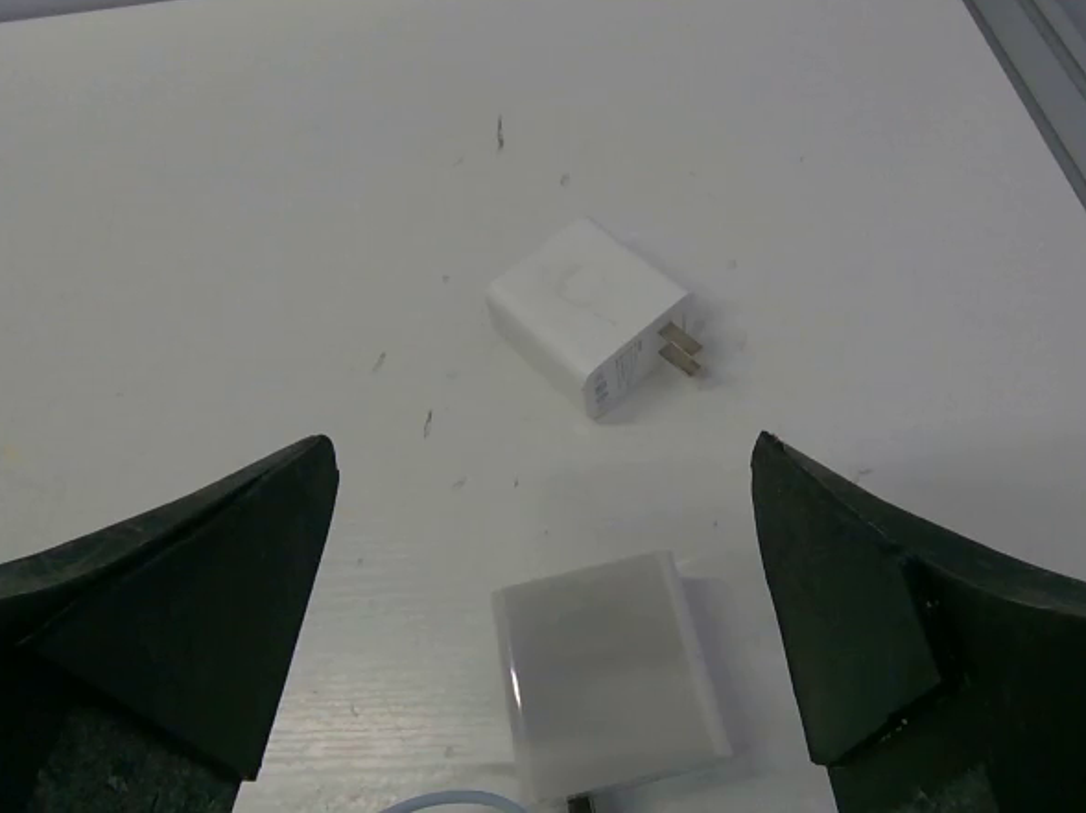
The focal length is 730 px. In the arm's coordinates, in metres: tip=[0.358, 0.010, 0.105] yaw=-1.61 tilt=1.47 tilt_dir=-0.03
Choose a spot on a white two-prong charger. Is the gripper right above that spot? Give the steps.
White two-prong charger: at (587, 316)
Spot straight below the gripper: (577, 568)
Offset right in the image ≈ 0.005 m
Offset up in the image ≈ 0.088 m
Image right, in the arm's axes = (cos(yaw), sin(yaw)) = (cos(-1.61), sin(-1.61)) = (-0.039, -0.999)
Image up, in the arm's axes = (-sin(yaw), cos(yaw)) = (0.999, -0.039)
Move = offset right * image right + offset up * image up = 0.005 * (-0.039, -0.999) + 0.088 * (0.999, -0.039) = (0.088, -0.008) m
Goal = tip + move = (0.358, 0.010) + (0.088, -0.008) = (0.446, 0.002) m
Distance to move = sqrt(0.088^2 + (-0.008)^2) = 0.088 m
Lined up (within 0.02 m)? 0.088 >= 0.02, so no
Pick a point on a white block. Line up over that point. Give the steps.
White block: at (611, 670)
Spot straight below the gripper: (577, 568)
Offset right in the image ≈ 0.009 m
Offset up in the image ≈ -0.028 m
Image right, in the arm's axes = (cos(yaw), sin(yaw)) = (cos(-1.61), sin(-1.61)) = (-0.039, -0.999)
Image up, in the arm's axes = (-sin(yaw), cos(yaw)) = (0.999, -0.039)
Move = offset right * image right + offset up * image up = 0.009 * (-0.039, -0.999) + (-0.028) * (0.999, -0.039) = (-0.028, -0.008) m
Goal = tip + move = (0.358, 0.010) + (-0.028, -0.008) = (0.330, 0.002) m
Distance to move = sqrt((-0.028)^2 + (-0.008)^2) = 0.029 m
Lined up already (within 0.02 m)? 0.029 >= 0.02, so no
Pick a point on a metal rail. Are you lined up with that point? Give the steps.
Metal rail: at (1048, 58)
Spot straight below the gripper: (577, 568)
Offset right in the image ≈ 0.238 m
Offset up in the image ≈ 0.269 m
Image right, in the arm's axes = (cos(yaw), sin(yaw)) = (cos(-1.61), sin(-1.61)) = (-0.039, -0.999)
Image up, in the arm's axes = (-sin(yaw), cos(yaw)) = (0.999, -0.039)
Move = offset right * image right + offset up * image up = 0.238 * (-0.039, -0.999) + 0.269 * (0.999, -0.039) = (0.259, -0.248) m
Goal = tip + move = (0.358, 0.010) + (0.259, -0.248) = (0.617, -0.238) m
Distance to move = sqrt(0.259^2 + (-0.248)^2) = 0.359 m
Lined up (within 0.02 m)? 0.359 >= 0.02, so no
